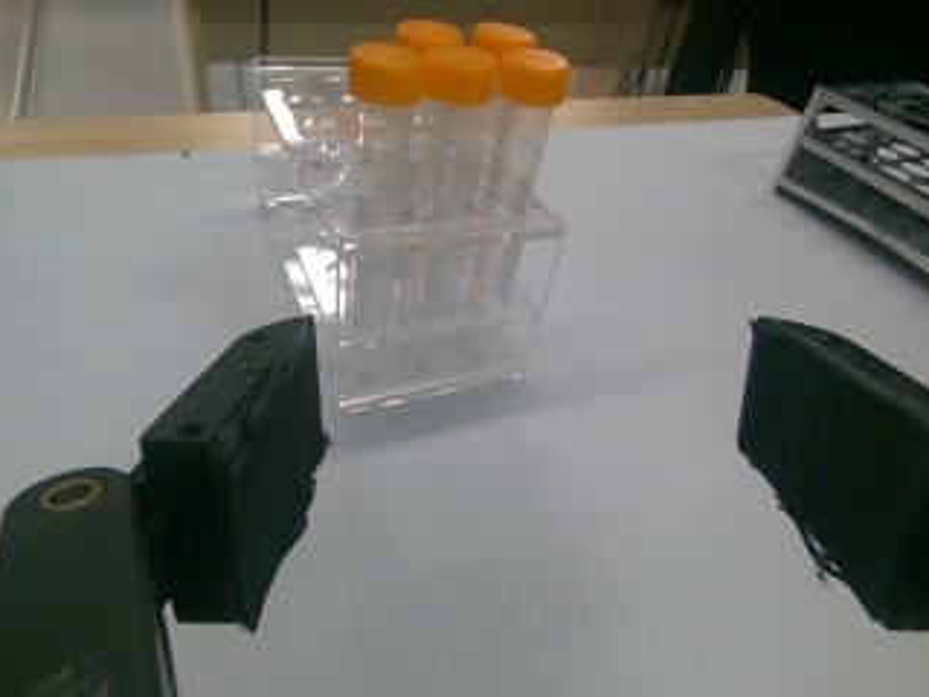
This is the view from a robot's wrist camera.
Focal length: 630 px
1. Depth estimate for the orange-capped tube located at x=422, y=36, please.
18.8 cm.
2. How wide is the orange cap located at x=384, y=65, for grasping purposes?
2.0 cm.
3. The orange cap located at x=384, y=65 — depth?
16.7 cm.
